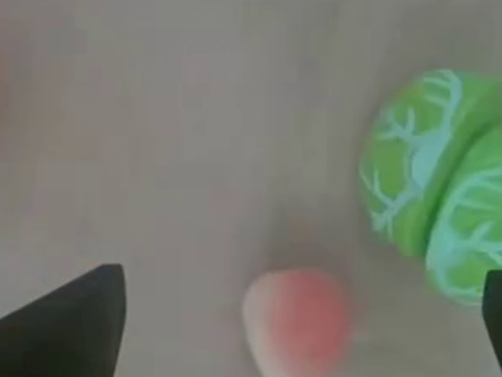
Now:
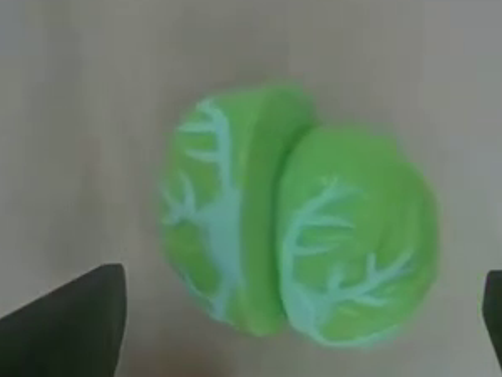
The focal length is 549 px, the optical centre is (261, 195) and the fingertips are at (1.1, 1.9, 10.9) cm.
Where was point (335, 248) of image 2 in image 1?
[492, 209]
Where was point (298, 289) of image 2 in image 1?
[447, 230]
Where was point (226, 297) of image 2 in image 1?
[402, 204]
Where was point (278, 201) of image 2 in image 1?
[465, 159]
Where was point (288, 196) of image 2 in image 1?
[471, 162]
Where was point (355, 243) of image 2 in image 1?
out of view
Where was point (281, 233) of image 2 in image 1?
[454, 185]
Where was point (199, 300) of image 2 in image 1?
[375, 200]
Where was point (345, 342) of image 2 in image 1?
[460, 290]
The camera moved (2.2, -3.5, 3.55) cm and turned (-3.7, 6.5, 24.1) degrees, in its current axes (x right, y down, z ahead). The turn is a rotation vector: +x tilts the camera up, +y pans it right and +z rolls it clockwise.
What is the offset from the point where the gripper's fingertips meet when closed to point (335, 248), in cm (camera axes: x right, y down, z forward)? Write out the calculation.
Same point in image 1: (492, 209)
Lens distortion: small
Without the rotation = (492, 209) rotated by (3.7, -6.5, -24.1) degrees = (404, 95)
Parallax in y = 95 - 248 = -153 px
Pixels from centre = 95 - 195 = -100 px
Depth = (focal length × move down - pixels from centre × move ahead) / parallax = (549 × (-3.5) - (-100) × 3.55) / (-153) = (-1921.5 - (-355)) / (-153) = -1566.5 / (-153) = 10.2 cm
Right of the camera = (x - centre x) × depth / focal length = (335 - 261) × 10.2 / 549 = 1.4 cm
Down from the camera = (y - centre y) × depth / focal length = (248 - 195) × 10.2 / 549 = 1.0 cm
Offset = (right, down, depth) - fingertips = (1.4, 1.0, 10.2) - (1.1, 1.9, 10.9) = (0.3, -0.9, -0.7) cm
If I closed now, would that point be between the fingertips? maybe
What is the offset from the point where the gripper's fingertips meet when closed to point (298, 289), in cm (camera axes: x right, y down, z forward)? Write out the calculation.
Same point in image 1: (447, 230)
Lens distortion: small
Without the rotation = (447, 230) rotated by (3.7, -6.5, -24.1) degrees = (373, 131)
Parallax in y = 131 - 289 = -158 px
Pixels from centre = 131 - 195 = -64 px
Depth = (focal length × move down - pixels from centre × move ahead) / parallax = (549 × (-3.5) - (-64) × 3.55) / (-158) = (-1921.5 - (-227.2)) / (-158) = -1694.3 / (-158) = 10.7 cm
Right of the camera = (x - centre x) × depth / focal length = (298 - 261) × 10.7 / 549 = 0.7 cm
Down from the camera = (y - centre y) × depth / focal length = (289 - 195) × 10.7 / 549 = 1.8 cm
Offset = (right, down, depth) - fingertips = (0.7, 1.8, 10.7) - (1.1, 1.9, 10.9) = (-0.4, -0.1, -0.2) cm
If I closed now, would that point be between the fingertips? yes
